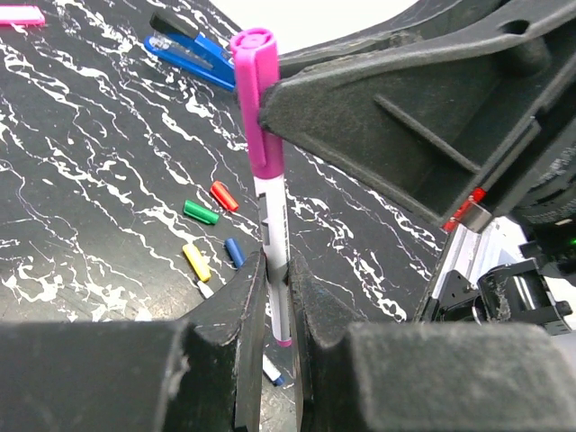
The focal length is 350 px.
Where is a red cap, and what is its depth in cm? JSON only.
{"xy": [219, 191], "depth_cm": 42.5}
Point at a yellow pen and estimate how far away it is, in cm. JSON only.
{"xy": [191, 251], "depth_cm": 37.0}
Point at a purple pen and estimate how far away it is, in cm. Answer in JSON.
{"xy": [255, 51], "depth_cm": 8.7}
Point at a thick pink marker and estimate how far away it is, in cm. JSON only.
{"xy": [14, 18], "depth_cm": 43.9}
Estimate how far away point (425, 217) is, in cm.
12.6
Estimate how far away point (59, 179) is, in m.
0.360
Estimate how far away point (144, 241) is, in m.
0.363
